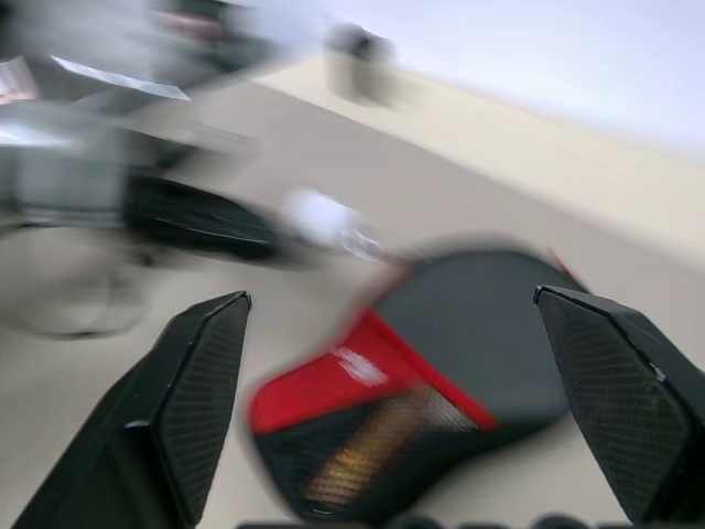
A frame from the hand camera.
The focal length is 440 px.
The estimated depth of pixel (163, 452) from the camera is 6.1 centimetres.
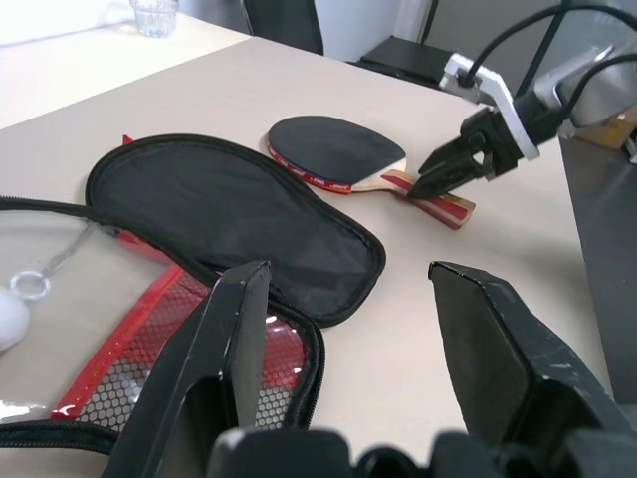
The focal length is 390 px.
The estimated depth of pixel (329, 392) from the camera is 23.1 centimetres.
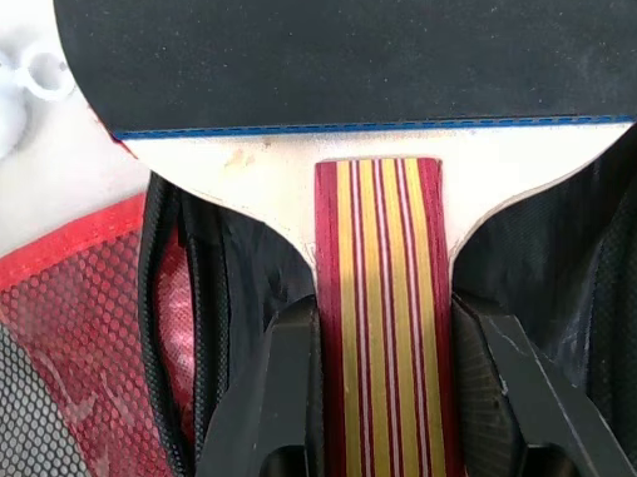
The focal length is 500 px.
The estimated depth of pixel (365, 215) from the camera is 9.2 centimetres.
